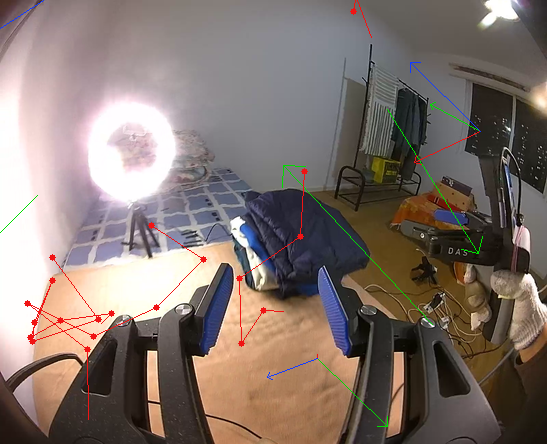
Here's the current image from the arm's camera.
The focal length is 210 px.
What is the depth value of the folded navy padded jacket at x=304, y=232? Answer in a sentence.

The camera sees the folded navy padded jacket at x=304, y=232 at a depth of 0.536 m.

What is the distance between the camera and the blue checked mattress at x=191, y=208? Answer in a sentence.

The z-distance from the camera to the blue checked mattress at x=191, y=208 is 0.952 m.

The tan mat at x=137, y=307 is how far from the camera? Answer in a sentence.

The tan mat at x=137, y=307 has a depth from the camera of 0.414 m.

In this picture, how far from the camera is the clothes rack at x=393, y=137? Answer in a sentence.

The distance from the camera to the clothes rack at x=393, y=137 is 1.970 m.

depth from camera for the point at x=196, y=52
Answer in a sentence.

Measured from the camera, the point at x=196, y=52 is 1.128 m away.

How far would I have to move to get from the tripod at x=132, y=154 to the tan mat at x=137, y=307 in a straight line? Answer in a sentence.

The distance of the tripod at x=132, y=154 from the tan mat at x=137, y=307 is about 0.421 m.

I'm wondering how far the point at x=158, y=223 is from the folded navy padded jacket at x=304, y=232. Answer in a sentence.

A straight line from the folded navy padded jacket at x=304, y=232 to the point at x=158, y=223 would be 0.629 m long.

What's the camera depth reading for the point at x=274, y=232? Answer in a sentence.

Seen from the camera, the point at x=274, y=232 lies at a depth of 0.521 m.

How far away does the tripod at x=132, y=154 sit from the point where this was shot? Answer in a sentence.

From the viewpoint of this photo, the tripod at x=132, y=154 is 0.482 m away.

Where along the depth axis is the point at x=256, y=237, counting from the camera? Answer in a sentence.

From the look of it, the point at x=256, y=237 is 0.529 m from the camera.

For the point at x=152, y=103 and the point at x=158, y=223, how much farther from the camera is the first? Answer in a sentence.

The depth gap between the point at x=158, y=223 and the farther point at x=152, y=103 is 0.365 m.

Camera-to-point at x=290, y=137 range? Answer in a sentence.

In this image, the depth of the point at x=290, y=137 is roughly 1.860 m.

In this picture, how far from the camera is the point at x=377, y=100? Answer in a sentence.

In this image, the depth of the point at x=377, y=100 is roughly 1.640 m.

